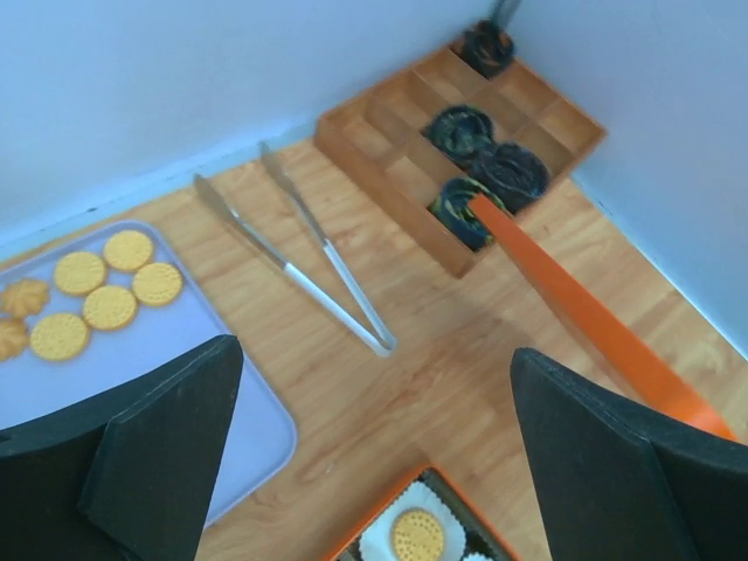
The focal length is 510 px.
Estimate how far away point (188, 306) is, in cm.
51.1
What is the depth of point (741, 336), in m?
0.73
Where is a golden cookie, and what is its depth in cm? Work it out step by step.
Position in the image: (60, 333)
Edge pixels: (60, 313), (60, 360)
Apparent span = 360 - 313 = 47 px
Actual span ~ 4.4 cm
Depth = focal length * actual span / apparent span = 510 * 4.4 / 47 = 47.7 cm
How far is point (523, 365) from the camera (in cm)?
13.4
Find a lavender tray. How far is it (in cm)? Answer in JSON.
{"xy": [1, 394], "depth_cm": 43.6}
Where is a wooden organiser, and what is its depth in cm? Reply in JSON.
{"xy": [538, 129], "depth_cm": 70.5}
